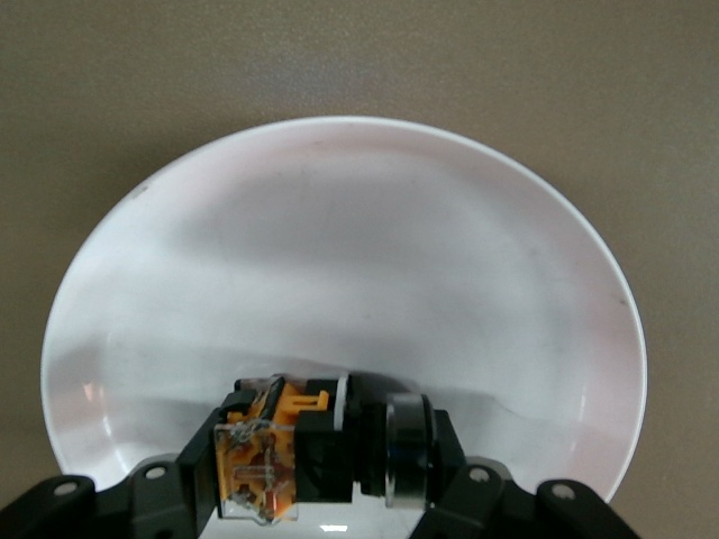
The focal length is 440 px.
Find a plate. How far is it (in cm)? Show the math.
Pixel: (312, 246)
Endpoints: (55, 298), (636, 311)
Apparent size = sqrt((636 - 55)**2 + (311 - 298)**2) = 581 px
Physical size ~ 16.2 cm
Distance from the camera = focal length * physical size / apparent size = 440 * 16.2 / 581 = 12.3 cm
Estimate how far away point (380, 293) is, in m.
0.140
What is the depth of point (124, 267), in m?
0.127
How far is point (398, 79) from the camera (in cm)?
12.3
